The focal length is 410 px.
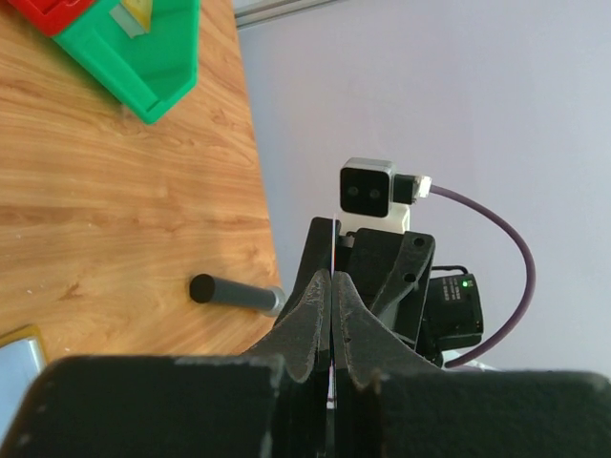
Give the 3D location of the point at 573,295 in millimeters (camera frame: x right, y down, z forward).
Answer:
(511, 127, 746)

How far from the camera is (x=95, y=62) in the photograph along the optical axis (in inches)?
14.35

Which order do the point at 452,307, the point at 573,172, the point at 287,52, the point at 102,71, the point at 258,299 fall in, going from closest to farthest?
the point at 452,307
the point at 102,71
the point at 258,299
the point at 573,172
the point at 287,52

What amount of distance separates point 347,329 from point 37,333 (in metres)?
0.297

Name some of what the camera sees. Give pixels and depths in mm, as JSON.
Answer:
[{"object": "black rod", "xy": [234, 291], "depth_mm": 543}]

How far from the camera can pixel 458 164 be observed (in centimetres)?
78.7

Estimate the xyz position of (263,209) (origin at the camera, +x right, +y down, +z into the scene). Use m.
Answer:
(-0.079, -0.038, 0.810)

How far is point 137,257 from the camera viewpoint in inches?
16.89

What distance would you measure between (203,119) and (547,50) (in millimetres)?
640

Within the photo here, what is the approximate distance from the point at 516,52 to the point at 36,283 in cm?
83.3

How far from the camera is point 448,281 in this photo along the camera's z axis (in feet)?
1.175

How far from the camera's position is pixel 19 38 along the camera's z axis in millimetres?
339

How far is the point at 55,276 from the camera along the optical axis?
0.331 m

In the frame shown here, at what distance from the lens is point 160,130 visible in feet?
1.673

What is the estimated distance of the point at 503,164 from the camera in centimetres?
76.7

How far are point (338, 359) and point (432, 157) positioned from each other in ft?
2.560

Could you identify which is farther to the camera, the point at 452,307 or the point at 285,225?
the point at 285,225

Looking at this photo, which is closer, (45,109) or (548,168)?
(45,109)
